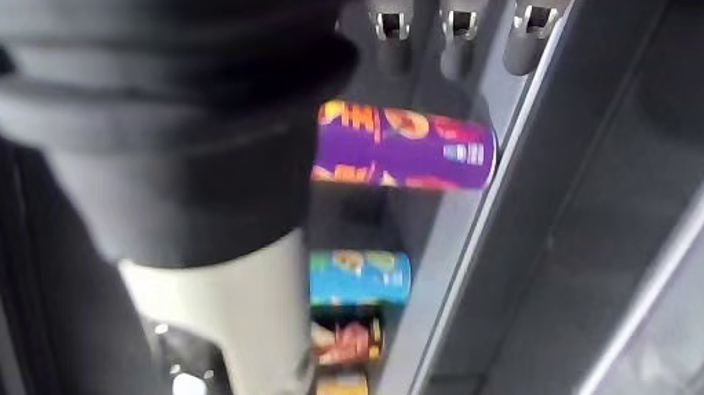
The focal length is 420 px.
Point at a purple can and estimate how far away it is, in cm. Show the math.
Pixel: (374, 145)
Edge pixels: (402, 186), (408, 110)
Size in the image = √((408 - 402)² + (186 - 110)²) = 76 px
True size ≈ 6.8 cm
Distance = focal length × true size / size in the image = 420 × 6.8 / 76 = 37.6 cm
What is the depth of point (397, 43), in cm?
15.3
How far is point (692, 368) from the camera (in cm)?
53.4
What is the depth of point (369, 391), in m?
0.608
